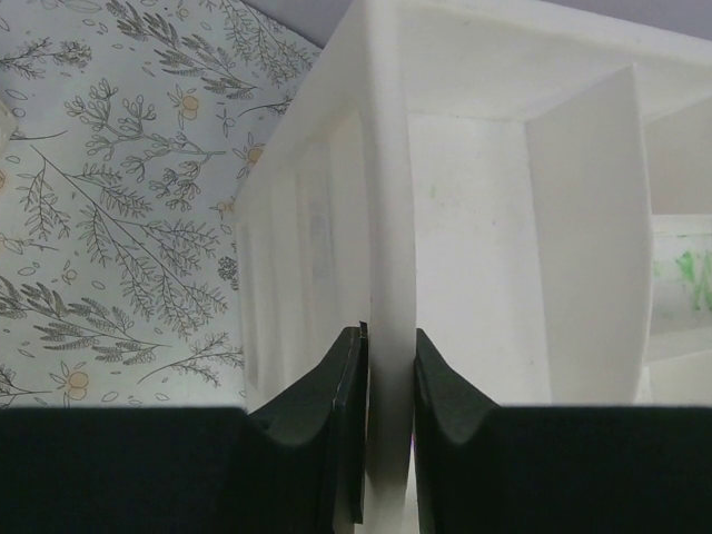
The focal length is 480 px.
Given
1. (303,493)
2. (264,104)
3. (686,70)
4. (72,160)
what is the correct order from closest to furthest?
(303,493) → (686,70) → (72,160) → (264,104)

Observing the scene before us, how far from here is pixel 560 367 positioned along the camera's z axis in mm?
230

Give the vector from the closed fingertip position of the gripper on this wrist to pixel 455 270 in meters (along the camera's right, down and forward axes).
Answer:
(0.037, -0.018, 0.073)

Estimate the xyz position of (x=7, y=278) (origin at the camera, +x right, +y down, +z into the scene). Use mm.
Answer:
(-214, 7, 310)

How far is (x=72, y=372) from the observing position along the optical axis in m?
0.317

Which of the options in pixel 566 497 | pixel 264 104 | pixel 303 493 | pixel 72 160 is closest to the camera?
pixel 566 497

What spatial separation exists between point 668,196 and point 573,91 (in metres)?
0.086

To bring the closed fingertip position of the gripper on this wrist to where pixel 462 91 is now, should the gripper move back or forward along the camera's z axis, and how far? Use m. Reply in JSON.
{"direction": "forward", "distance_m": 0.051}

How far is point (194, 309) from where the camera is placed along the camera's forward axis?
1.130 feet

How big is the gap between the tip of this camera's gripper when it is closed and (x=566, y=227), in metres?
0.119

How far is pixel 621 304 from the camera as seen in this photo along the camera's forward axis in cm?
19.6

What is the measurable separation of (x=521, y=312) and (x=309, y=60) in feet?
0.895

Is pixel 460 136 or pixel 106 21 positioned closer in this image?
pixel 460 136

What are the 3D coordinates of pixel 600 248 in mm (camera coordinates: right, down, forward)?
(108, -8, 202)

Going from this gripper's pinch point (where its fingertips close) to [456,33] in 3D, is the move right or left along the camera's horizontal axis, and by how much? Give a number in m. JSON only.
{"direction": "right", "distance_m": 0.023}

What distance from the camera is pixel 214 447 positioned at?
3.4 centimetres

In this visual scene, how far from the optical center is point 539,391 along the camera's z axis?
235 mm

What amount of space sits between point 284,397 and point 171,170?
0.297 metres

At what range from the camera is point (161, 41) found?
1.156ft

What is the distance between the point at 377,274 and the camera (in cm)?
11.7

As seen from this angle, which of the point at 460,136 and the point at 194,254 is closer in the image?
the point at 460,136

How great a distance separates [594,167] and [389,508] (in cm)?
16.2

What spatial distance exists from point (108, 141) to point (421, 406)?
1.052 feet

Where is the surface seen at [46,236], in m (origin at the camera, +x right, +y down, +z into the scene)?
(-0.196, -0.019, 0.318)

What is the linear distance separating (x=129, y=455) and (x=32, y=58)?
378 millimetres

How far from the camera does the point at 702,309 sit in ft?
0.873

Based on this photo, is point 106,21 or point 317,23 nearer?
point 106,21
